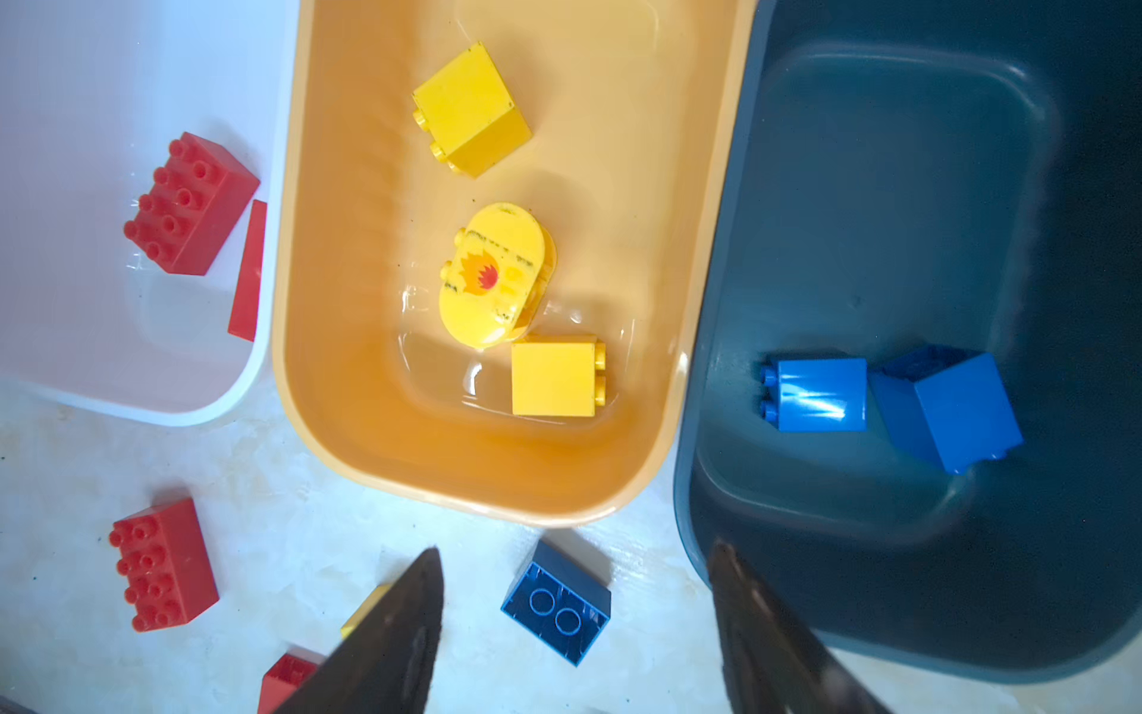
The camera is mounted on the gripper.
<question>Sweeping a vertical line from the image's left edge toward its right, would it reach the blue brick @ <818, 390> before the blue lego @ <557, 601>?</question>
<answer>no</answer>
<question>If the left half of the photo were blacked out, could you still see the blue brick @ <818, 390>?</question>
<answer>yes</answer>
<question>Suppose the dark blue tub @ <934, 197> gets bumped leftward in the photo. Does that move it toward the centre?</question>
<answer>yes</answer>
